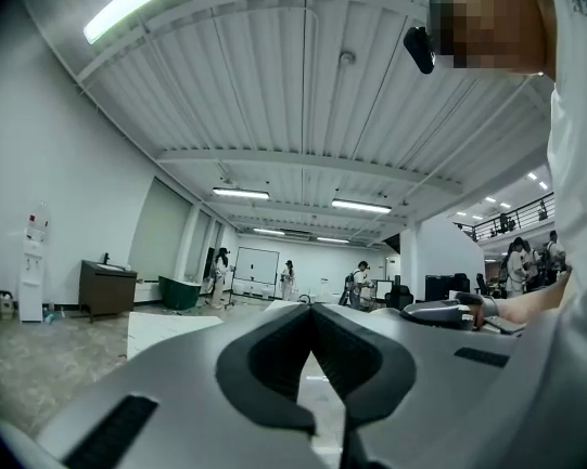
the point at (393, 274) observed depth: 16 ft
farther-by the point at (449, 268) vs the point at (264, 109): 6 ft
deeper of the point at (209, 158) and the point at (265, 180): The point at (265, 180)
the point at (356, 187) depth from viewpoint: 10 ft
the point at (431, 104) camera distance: 4 ft
